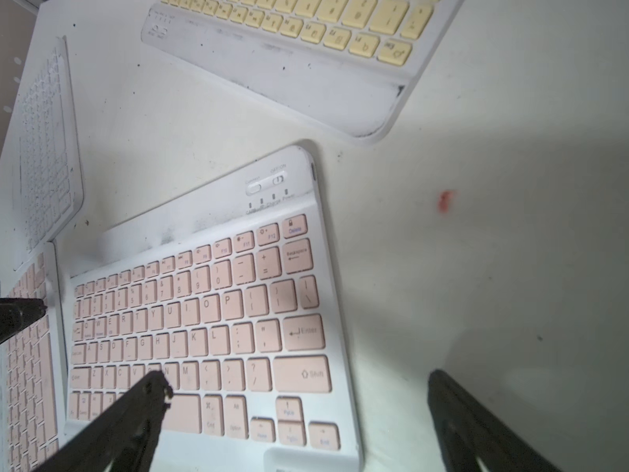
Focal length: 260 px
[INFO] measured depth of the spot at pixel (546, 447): 9.5 cm.
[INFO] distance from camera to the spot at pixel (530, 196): 10.3 cm.
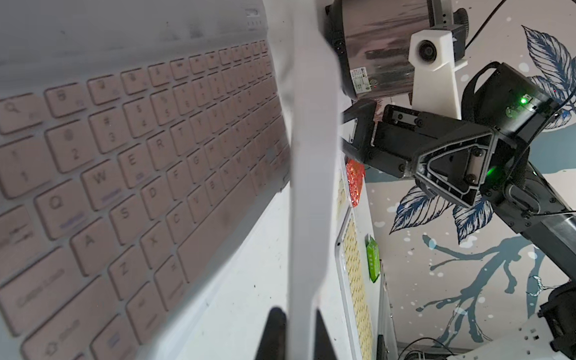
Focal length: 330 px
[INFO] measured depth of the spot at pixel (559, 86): 63.2 cm.
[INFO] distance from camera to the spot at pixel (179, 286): 16.5 cm.
